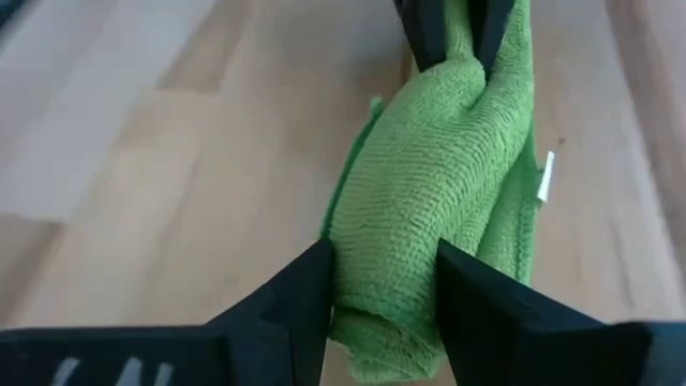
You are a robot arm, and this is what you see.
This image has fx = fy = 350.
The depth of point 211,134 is 150 mm.
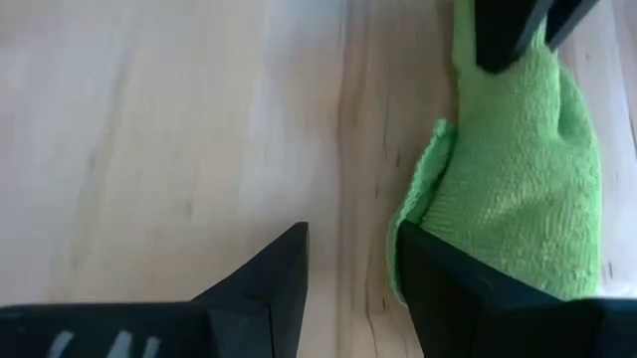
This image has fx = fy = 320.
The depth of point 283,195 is 112 mm.
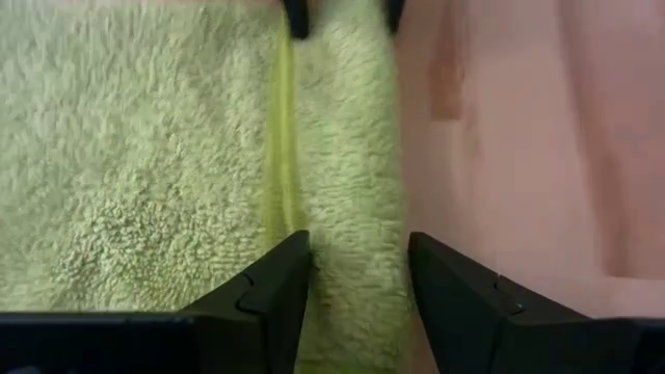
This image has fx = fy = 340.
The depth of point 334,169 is 116 mm.
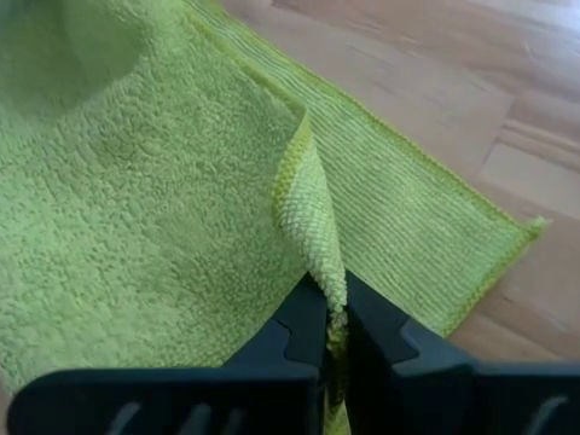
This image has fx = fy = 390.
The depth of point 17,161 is 166 mm.
